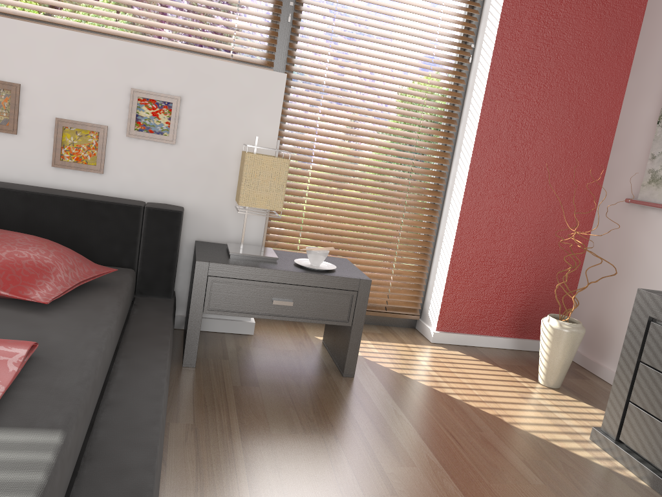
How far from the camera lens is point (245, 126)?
2.52m

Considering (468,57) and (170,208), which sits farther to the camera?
(468,57)

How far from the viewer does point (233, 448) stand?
1.70 m

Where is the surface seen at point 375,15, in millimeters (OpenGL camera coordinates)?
(223, 1172, -2882)

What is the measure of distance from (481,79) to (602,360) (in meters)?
1.56

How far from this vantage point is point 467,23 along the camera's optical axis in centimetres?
295

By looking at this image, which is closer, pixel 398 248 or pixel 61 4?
pixel 61 4

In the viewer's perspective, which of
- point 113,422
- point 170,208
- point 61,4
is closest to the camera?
point 113,422

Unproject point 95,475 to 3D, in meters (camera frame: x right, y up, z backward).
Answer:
(-0.48, -0.46, -1.16)

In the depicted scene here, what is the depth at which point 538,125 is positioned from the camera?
2.95 m

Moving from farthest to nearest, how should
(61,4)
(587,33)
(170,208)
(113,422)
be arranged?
(587,33)
(61,4)
(170,208)
(113,422)

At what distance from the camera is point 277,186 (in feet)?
7.55

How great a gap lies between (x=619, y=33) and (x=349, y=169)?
1552 mm

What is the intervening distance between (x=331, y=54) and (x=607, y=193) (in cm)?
163

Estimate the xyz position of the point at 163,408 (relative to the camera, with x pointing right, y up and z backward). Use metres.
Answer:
(-0.44, -0.42, -1.51)

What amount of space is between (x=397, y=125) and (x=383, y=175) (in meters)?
0.27

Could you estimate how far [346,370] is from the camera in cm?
238

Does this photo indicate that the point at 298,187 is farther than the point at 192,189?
Yes

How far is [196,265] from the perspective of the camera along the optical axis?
7.04 ft

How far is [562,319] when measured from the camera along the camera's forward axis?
104 inches

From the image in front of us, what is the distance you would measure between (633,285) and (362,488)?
6.28 ft

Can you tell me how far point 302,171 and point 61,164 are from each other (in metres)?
1.11

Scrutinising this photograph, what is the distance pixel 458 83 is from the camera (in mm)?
3032
